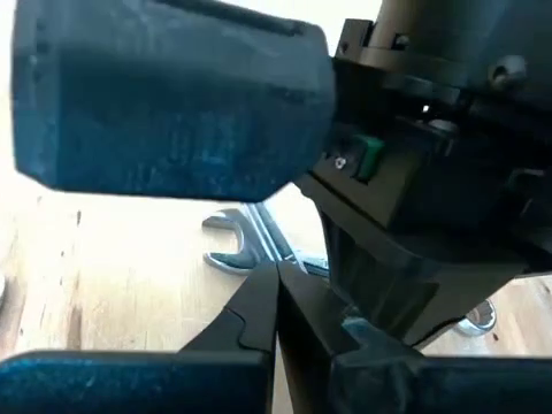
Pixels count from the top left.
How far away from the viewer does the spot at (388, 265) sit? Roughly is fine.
Maybe 3 inches.
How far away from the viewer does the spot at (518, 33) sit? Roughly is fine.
Maybe 3 inches.
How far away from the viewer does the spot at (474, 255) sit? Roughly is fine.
Maybe 3 inches.
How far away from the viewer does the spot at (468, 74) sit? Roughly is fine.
Maybe 3 inches.
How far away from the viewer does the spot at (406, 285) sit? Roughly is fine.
Maybe 4 inches.
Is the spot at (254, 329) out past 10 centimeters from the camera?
No
